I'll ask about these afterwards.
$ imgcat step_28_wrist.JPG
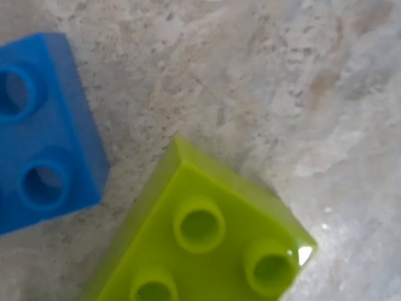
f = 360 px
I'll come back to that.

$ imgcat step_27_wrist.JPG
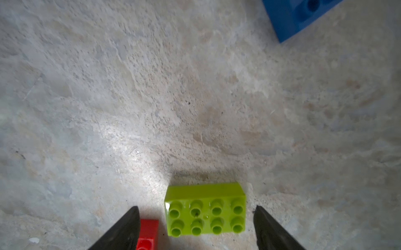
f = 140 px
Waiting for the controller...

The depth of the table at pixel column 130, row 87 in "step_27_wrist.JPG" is 11.1cm.
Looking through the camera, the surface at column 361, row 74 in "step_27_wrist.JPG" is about 11.3cm away.
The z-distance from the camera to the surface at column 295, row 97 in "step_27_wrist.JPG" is 11.5cm.
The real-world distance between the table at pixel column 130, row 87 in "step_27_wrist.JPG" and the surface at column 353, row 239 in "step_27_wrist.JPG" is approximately 26.2cm.
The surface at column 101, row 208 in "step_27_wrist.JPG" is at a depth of 13.3cm.
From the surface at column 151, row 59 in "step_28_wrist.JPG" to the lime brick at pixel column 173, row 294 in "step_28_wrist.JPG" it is 4.5cm.
